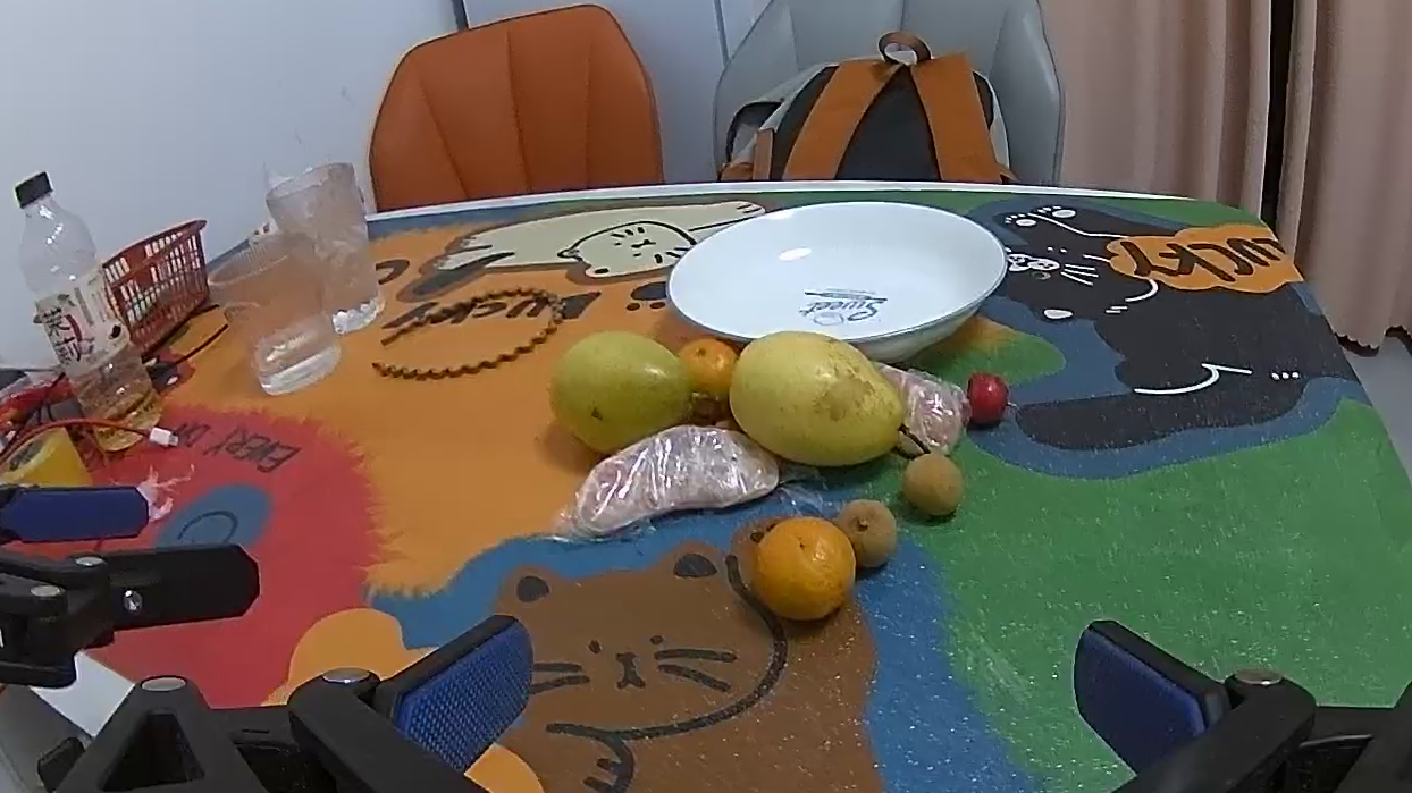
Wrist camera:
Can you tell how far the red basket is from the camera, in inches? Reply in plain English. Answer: The depth at the red basket is 27.1in.
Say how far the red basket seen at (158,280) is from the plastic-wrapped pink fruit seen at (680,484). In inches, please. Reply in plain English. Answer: The segment joining the red basket and the plastic-wrapped pink fruit has a length of 27.7in.
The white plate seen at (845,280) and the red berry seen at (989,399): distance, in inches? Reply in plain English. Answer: Between the white plate and the red berry, the distance is 7.2in.
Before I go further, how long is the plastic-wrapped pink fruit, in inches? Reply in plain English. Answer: The length of the plastic-wrapped pink fruit is about 3.6in.
